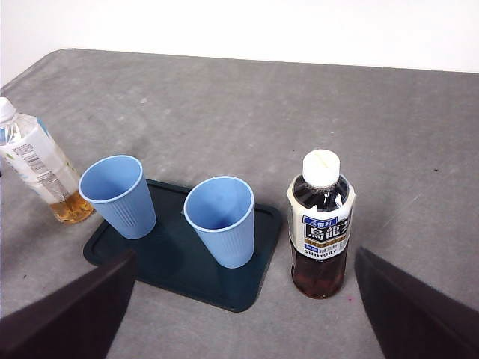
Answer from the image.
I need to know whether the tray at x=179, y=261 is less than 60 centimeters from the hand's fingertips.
Yes
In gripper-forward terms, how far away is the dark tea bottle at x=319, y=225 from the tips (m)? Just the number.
0.159
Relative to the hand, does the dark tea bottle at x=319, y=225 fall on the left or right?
right
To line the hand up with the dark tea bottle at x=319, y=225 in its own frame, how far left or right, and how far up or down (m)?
0.065 to the right, 0.075 down
